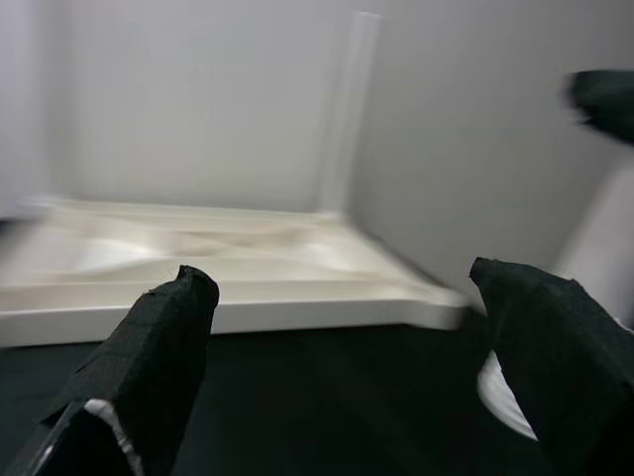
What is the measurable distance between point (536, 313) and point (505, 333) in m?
0.012

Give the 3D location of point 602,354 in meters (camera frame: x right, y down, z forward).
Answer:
(0.044, 0.018, 0.063)

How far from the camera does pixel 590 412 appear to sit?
0.211 feet

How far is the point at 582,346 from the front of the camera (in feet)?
0.216

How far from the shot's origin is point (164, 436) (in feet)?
0.232

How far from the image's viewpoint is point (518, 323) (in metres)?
0.083

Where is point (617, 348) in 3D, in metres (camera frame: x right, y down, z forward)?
(0.047, 0.017, 0.064)

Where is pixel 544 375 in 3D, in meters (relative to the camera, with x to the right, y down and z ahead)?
(0.042, 0.025, 0.075)

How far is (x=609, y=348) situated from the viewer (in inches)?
2.52

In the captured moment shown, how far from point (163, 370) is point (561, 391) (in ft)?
0.227

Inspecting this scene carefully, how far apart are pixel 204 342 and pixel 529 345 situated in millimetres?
68

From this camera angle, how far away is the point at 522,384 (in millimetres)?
82

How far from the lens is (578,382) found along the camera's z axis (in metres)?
0.067

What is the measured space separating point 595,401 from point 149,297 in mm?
80

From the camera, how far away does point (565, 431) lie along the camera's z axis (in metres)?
0.070

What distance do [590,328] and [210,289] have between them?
0.079 m

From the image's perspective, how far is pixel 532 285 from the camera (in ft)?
0.265
